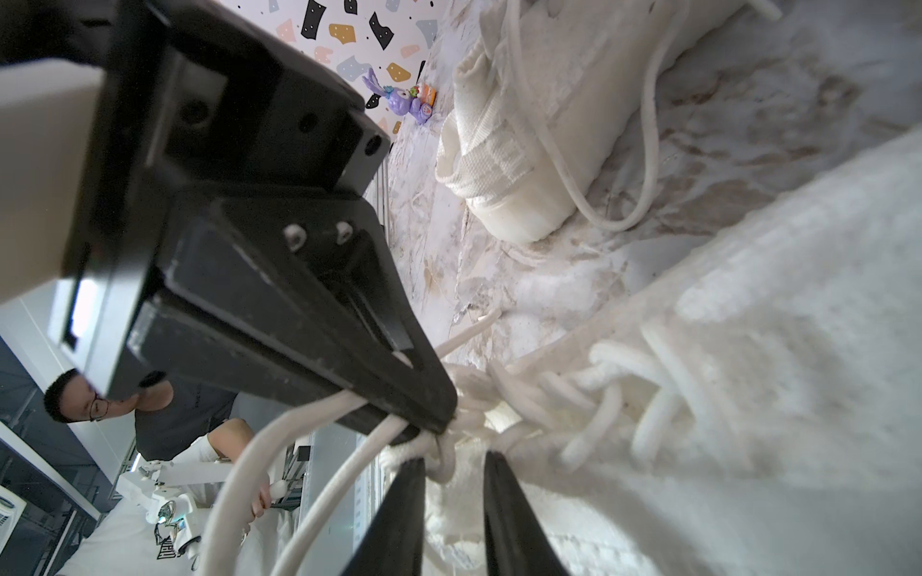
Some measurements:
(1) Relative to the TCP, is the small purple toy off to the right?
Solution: No.
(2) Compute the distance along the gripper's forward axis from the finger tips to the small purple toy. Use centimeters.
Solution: 41.4 cm from the fingertips.
